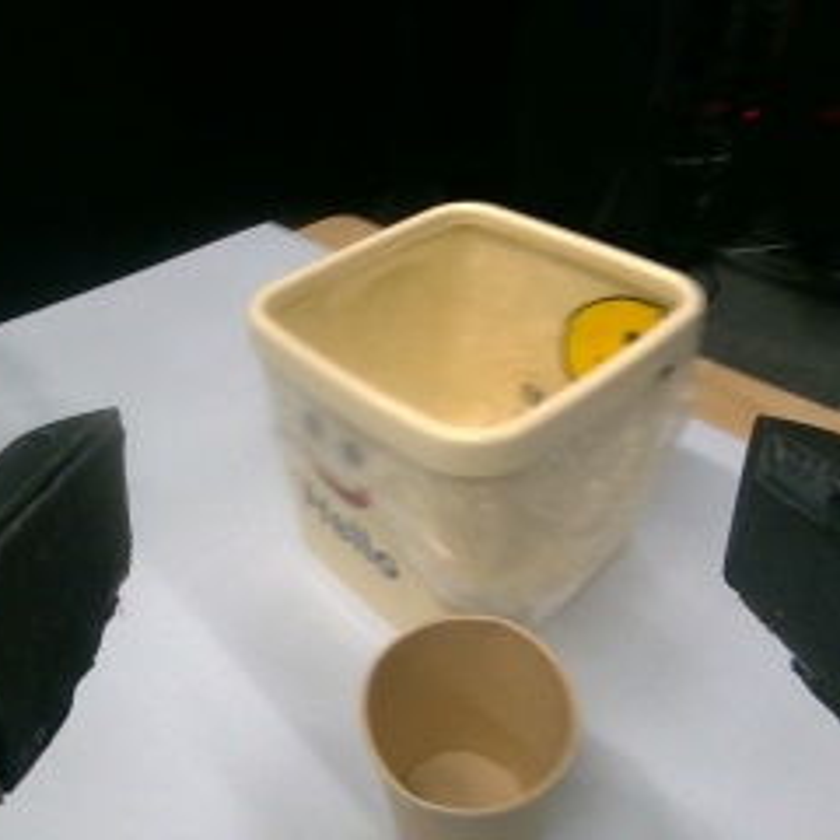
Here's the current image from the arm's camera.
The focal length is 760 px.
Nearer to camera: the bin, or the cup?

cup

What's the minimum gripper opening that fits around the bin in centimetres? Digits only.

18.6

